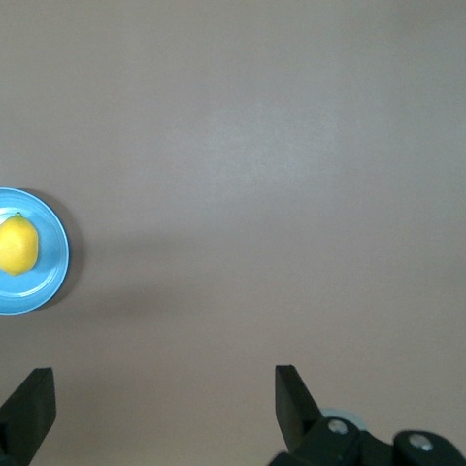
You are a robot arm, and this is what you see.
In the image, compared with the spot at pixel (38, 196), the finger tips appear lower.
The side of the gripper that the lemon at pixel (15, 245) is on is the left.
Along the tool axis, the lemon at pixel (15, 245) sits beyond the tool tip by 14.7 in.
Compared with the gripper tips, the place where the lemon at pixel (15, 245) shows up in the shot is higher.
